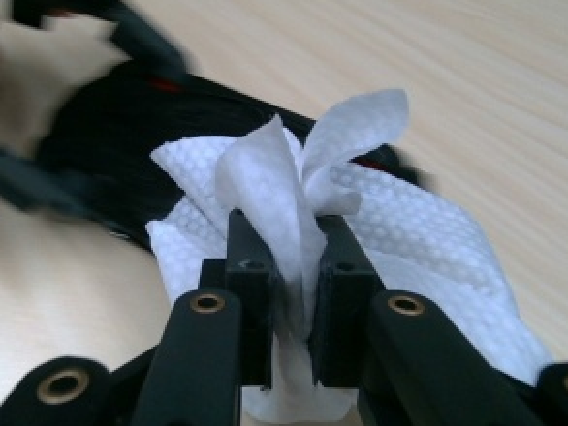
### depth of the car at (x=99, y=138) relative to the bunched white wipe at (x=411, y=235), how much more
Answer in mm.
59 mm.

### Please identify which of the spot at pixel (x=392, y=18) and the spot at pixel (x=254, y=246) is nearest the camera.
The spot at pixel (x=254, y=246).

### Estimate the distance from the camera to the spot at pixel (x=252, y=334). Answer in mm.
75 mm.

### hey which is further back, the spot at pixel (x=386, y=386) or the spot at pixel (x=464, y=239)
The spot at pixel (x=464, y=239).

